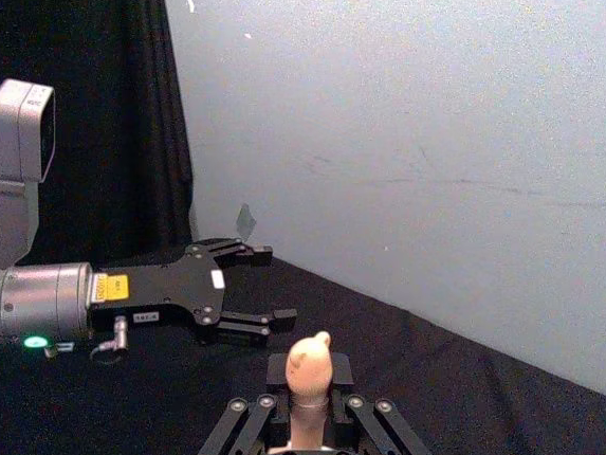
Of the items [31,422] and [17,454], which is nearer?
[17,454]

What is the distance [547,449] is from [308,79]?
0.507m

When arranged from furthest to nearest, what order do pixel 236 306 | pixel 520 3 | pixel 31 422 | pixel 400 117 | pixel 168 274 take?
1. pixel 236 306
2. pixel 400 117
3. pixel 520 3
4. pixel 31 422
5. pixel 168 274

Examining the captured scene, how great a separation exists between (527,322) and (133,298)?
38.4 cm

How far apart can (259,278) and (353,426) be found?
544mm

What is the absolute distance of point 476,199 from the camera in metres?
0.450

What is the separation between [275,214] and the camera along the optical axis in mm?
732

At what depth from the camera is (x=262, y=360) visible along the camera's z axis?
45.1cm

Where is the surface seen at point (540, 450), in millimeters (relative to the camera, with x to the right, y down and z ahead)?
(184, 173, 324)

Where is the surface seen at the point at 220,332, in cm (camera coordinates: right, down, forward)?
(-6.0, 7.6, 29.8)

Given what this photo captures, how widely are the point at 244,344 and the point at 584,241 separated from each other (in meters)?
0.315

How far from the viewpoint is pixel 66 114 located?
2.707 ft

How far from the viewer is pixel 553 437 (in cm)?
33.6

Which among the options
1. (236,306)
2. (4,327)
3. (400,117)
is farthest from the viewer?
(236,306)

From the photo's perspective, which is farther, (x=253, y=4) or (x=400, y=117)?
(x=253, y=4)

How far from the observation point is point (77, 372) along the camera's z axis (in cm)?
42.7

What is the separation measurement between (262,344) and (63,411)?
8.65 inches

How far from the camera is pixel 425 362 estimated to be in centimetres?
43.6

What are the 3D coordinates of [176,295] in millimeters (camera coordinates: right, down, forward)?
(-94, 51, 305)

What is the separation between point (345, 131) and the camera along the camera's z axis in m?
0.570

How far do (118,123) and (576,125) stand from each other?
2.735 feet

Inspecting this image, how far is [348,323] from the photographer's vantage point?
52.0cm

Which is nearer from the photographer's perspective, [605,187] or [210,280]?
[210,280]
